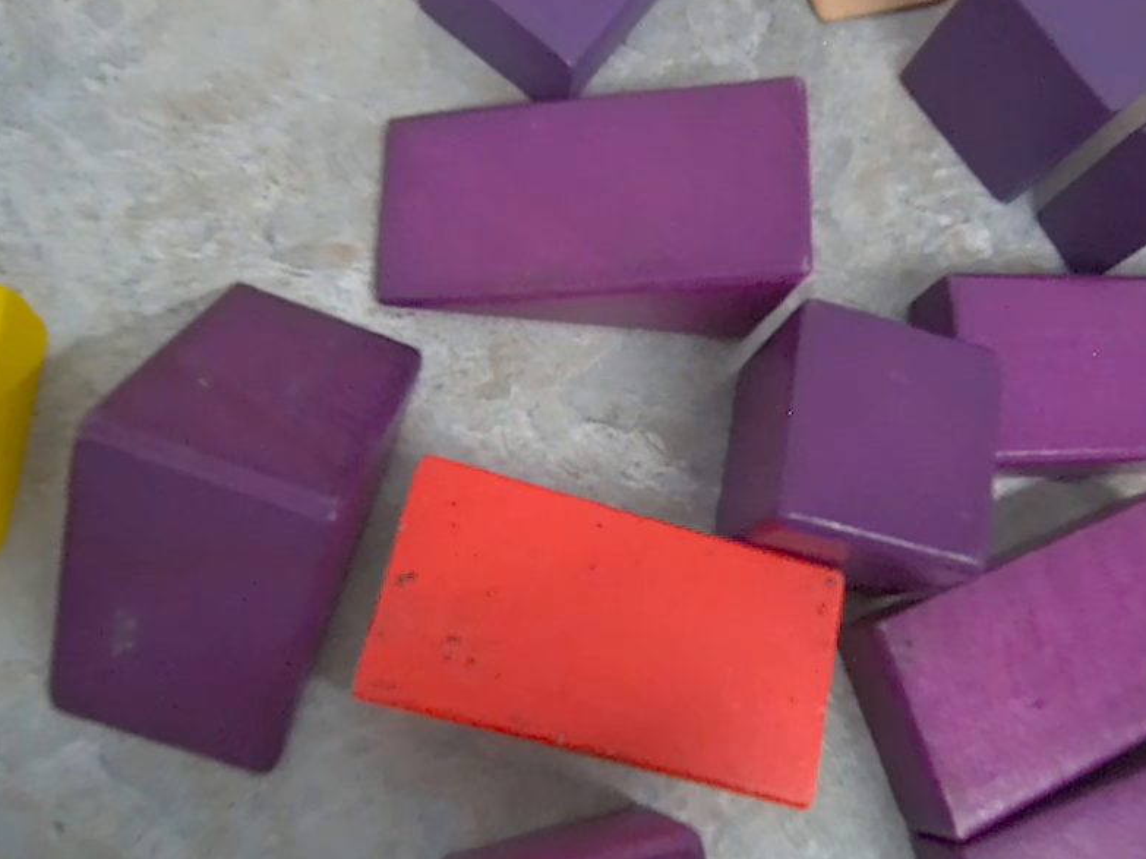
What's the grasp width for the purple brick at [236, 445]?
0.030 metres
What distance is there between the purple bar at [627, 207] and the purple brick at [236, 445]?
0.060 metres
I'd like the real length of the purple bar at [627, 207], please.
0.062 metres
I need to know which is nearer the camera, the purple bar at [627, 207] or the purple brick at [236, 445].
the purple brick
